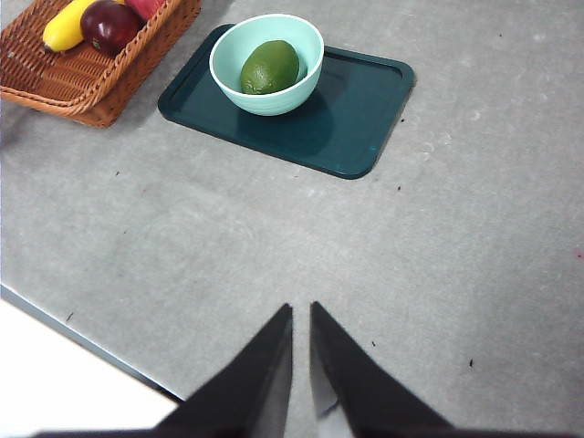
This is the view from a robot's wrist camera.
In this picture, how far from the camera is the point at (267, 80)? [centimetres]

40.9 centimeters.

How far does the camera sit from the point at (495, 71)? [centimetres]

45.2 centimeters.

Give me the depth of the point at (469, 273). [centimetres]

35.2 centimeters.

In this image, which is closer: the point at (468, 123) or the point at (211, 334)?

The point at (211, 334).

Compute the depth of the point at (345, 305) in camera coordinates. [centimetres]

35.2 centimeters.

